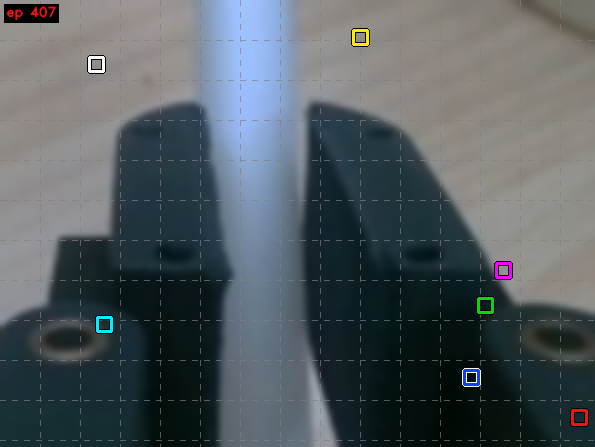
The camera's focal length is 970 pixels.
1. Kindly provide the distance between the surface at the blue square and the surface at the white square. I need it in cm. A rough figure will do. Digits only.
16
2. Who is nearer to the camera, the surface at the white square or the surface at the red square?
surface at the red square
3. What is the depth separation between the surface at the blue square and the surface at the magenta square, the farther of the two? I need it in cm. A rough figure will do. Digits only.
14
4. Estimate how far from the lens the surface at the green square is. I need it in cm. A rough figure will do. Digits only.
8
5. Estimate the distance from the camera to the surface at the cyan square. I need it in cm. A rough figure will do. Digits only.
7
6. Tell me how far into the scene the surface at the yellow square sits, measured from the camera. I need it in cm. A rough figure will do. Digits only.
24
